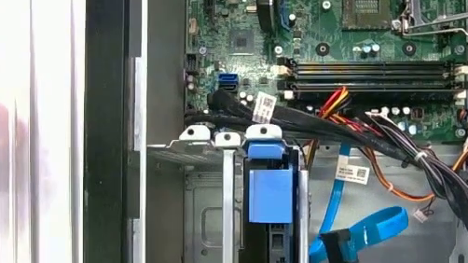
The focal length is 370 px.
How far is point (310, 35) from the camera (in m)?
0.32
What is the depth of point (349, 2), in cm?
32.3
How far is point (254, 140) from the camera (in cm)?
18.4
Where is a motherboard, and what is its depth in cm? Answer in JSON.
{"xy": [291, 27], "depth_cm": 32.5}
